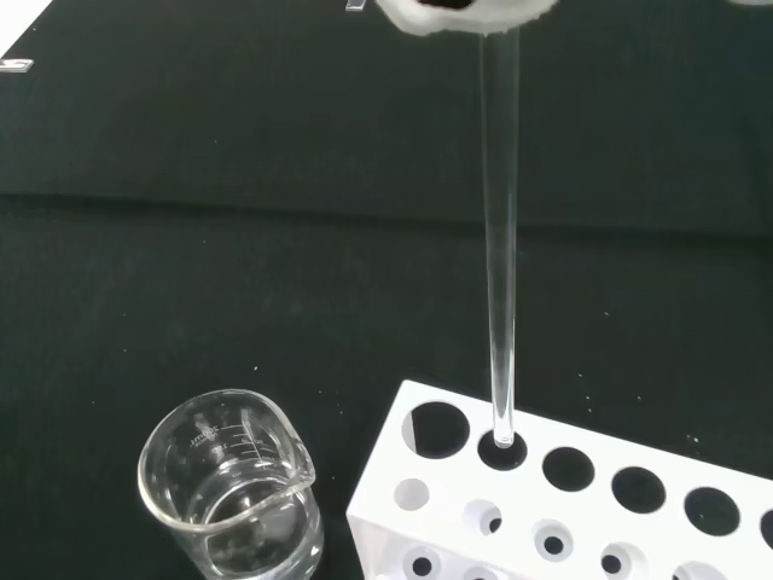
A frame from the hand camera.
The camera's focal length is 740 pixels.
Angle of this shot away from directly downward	41 deg
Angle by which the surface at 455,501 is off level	4 deg
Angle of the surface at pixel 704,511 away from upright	41 deg
